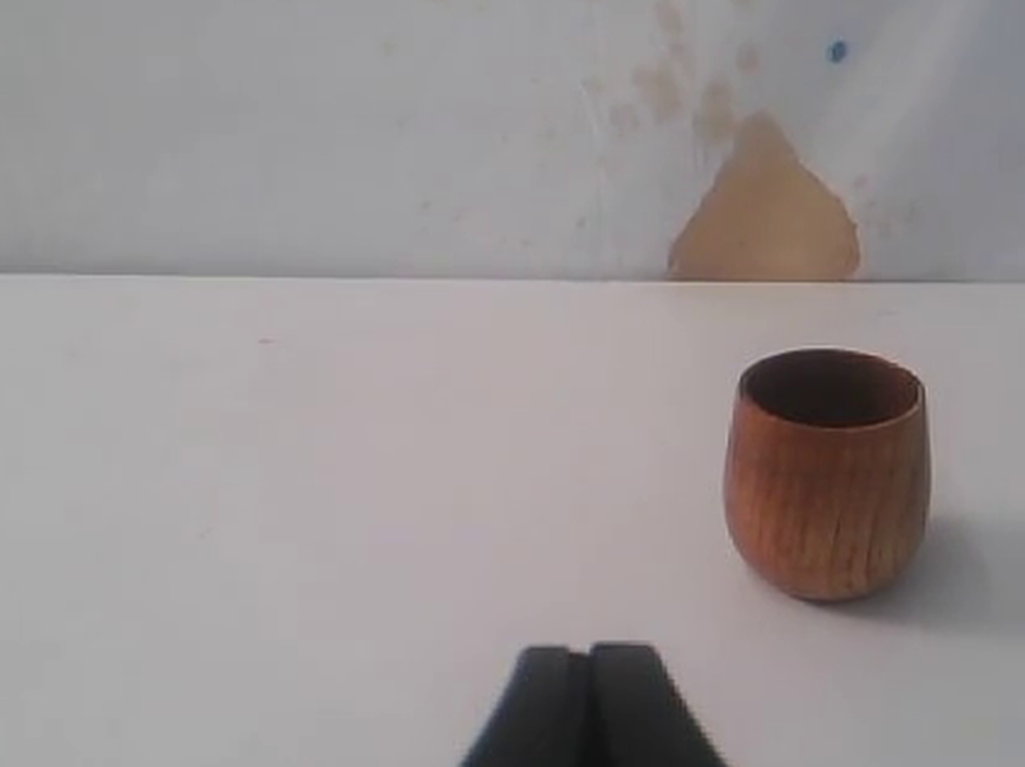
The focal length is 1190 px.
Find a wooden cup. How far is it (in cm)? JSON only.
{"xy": [826, 488], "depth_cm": 41.6}
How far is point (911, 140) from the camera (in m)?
0.682
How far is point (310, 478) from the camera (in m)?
0.543
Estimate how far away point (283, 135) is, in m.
0.721
